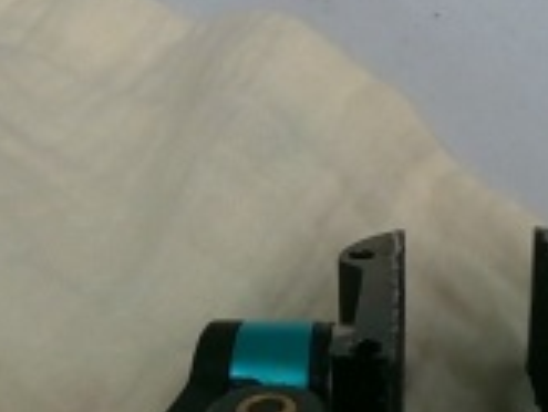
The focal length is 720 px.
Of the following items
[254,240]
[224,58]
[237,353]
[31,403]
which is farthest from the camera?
[224,58]

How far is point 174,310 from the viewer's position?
11.9cm

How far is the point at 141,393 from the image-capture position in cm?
9.9

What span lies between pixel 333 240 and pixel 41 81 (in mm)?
70

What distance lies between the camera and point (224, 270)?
0.394ft

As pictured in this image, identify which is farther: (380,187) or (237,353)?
(380,187)

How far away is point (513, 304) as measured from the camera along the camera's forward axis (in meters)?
0.106

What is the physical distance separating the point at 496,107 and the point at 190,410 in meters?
0.080

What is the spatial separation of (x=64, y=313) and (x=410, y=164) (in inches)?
2.45

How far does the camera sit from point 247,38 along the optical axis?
144 mm

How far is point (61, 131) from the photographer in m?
0.142

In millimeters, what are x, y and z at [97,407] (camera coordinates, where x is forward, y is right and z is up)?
(99, -23, -27)

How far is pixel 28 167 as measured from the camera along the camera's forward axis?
0.139 meters

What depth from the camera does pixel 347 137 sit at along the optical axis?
0.129m

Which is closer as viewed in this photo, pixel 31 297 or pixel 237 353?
pixel 237 353

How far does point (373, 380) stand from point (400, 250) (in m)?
0.025

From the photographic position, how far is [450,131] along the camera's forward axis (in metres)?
0.125

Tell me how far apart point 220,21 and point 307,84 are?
0.024 meters

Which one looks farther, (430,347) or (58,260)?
(58,260)

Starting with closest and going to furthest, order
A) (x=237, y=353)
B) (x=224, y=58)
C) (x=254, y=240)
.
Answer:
(x=237, y=353)
(x=254, y=240)
(x=224, y=58)

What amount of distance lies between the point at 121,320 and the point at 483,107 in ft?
0.234

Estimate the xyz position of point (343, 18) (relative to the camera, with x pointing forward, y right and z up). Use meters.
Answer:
(0.142, 0.014, 0.036)

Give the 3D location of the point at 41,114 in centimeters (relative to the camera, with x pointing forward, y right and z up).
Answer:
(14.4, -4.2, 1.6)
